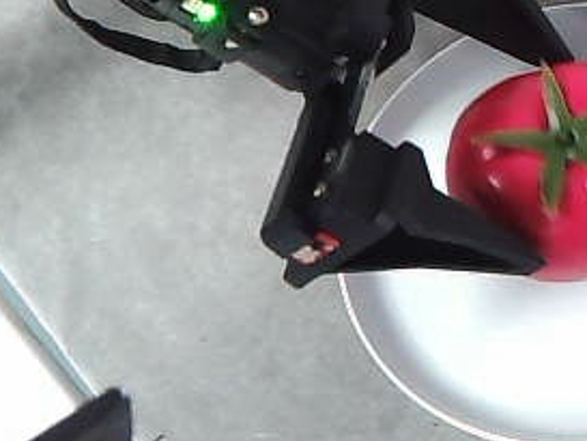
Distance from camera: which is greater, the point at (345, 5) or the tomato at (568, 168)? The tomato at (568, 168).
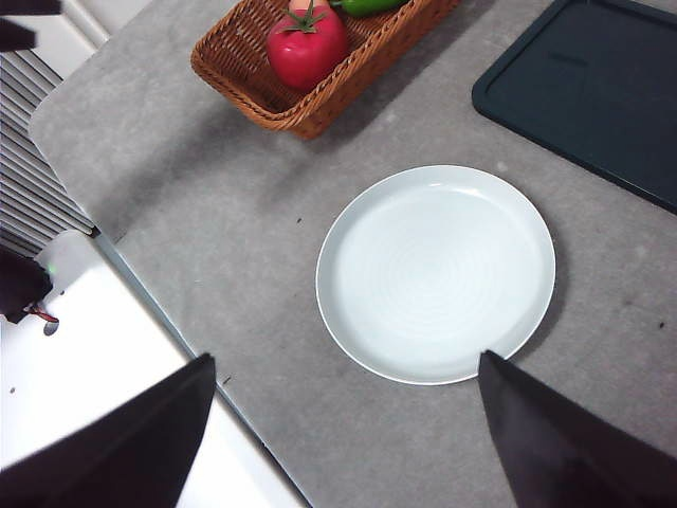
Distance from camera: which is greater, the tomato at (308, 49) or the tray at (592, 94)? The tomato.
